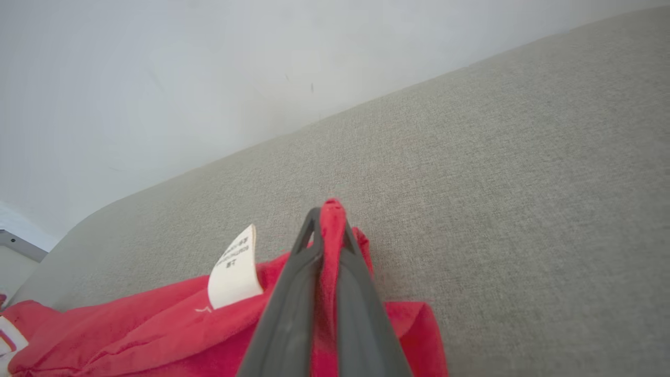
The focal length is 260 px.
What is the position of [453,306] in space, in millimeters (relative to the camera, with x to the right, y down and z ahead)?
(54, 55, 118)

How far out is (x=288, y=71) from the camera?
1.430 ft

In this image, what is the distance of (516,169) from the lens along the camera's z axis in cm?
15.3

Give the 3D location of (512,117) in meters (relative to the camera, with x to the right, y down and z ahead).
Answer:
(0.129, -0.050, 0.186)

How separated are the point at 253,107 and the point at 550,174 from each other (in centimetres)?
45.9

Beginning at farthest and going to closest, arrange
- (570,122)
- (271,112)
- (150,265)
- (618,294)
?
1. (271,112)
2. (150,265)
3. (570,122)
4. (618,294)

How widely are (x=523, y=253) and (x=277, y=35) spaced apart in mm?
425

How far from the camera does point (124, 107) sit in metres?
0.496

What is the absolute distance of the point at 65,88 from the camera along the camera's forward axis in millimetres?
477

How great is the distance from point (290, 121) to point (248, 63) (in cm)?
11.9

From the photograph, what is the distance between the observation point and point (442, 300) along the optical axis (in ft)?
0.396

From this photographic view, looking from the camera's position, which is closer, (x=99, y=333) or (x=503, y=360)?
(x=503, y=360)

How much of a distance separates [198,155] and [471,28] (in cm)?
54.4

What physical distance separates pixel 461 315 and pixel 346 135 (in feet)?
0.620

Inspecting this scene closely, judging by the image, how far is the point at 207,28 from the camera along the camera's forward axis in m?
0.406

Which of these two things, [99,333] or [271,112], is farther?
[271,112]

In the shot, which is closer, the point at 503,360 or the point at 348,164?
the point at 503,360

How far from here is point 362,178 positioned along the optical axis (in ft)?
0.652

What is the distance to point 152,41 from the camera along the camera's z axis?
420 mm

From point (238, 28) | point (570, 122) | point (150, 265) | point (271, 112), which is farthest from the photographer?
point (271, 112)

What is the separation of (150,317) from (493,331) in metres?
0.191

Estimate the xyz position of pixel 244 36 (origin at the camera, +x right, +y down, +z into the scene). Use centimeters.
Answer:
(-14.4, -23.8, 40.8)

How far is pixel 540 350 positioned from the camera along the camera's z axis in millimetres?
96
